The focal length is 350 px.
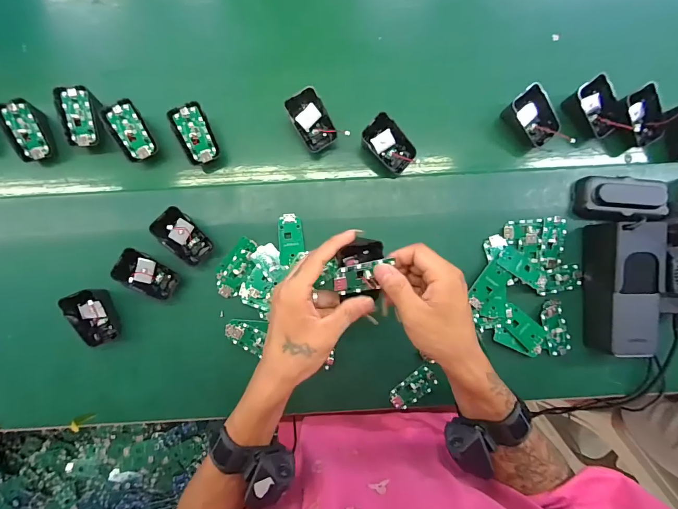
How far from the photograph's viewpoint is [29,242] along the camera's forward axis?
0.45 metres

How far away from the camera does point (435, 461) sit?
369 millimetres

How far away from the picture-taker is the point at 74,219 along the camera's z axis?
45.9 centimetres

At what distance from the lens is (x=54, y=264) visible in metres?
0.45

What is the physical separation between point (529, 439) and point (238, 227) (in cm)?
39.6

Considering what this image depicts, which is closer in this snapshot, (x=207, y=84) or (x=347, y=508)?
(x=347, y=508)

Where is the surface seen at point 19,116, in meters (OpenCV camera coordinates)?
(-0.395, -0.169, 0.438)

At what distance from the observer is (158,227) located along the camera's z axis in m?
0.41

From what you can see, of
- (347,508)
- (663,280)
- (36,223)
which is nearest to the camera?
(347,508)

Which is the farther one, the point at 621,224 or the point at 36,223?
the point at 36,223

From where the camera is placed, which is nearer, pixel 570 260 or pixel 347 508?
pixel 347 508

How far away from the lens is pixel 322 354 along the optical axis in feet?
1.01

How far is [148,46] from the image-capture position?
48.8 centimetres

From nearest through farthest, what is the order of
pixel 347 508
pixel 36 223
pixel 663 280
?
1. pixel 347 508
2. pixel 663 280
3. pixel 36 223

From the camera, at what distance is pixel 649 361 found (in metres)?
0.44

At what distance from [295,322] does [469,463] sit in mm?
225

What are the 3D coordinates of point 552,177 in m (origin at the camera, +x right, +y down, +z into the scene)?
(0.280, -0.099, 0.470)

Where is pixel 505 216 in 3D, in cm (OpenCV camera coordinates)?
(21.3, -4.8, 45.7)

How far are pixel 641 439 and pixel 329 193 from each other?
0.75 meters

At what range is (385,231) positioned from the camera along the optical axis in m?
0.45

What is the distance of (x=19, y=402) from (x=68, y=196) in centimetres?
27.2

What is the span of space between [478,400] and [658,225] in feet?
0.96

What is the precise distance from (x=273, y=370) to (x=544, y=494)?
0.30m
